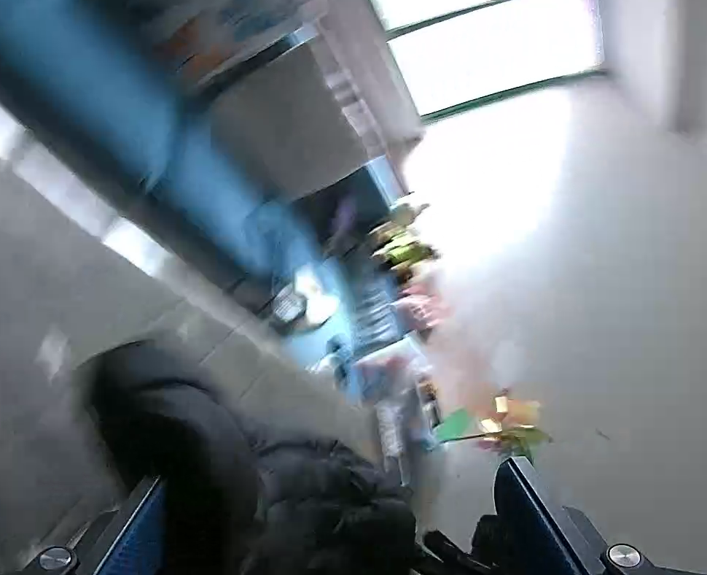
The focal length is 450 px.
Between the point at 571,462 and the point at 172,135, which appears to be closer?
the point at 172,135

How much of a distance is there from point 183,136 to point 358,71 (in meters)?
1.451

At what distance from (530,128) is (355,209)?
160.2 cm

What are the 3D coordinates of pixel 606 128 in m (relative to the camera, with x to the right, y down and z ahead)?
(1.767, -1.156, 2.617)

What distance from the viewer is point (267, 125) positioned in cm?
152.8

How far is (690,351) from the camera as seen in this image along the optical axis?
5.782ft

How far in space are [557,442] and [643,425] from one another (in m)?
0.451

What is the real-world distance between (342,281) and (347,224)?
0.315 m

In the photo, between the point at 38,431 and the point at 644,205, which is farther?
the point at 644,205

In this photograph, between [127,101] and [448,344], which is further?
[448,344]

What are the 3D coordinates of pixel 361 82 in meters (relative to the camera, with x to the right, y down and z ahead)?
(0.051, -1.216, 2.432)

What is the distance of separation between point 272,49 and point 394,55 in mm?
1420

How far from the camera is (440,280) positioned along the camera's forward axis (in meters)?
2.482

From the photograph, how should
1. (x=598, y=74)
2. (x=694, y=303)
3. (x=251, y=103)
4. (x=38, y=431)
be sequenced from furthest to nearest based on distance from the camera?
(x=598, y=74) > (x=694, y=303) > (x=251, y=103) > (x=38, y=431)

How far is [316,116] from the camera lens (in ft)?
5.207

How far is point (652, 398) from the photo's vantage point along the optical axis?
5.704 ft

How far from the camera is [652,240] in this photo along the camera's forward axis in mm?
2113

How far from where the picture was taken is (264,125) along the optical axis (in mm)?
1526

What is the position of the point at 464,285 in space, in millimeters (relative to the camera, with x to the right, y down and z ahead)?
(616, -16, 2419)

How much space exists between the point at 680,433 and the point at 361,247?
1.919 metres

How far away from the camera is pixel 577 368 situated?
1960 mm

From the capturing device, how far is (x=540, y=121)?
2852 mm

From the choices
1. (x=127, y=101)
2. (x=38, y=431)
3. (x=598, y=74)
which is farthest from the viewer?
(x=598, y=74)
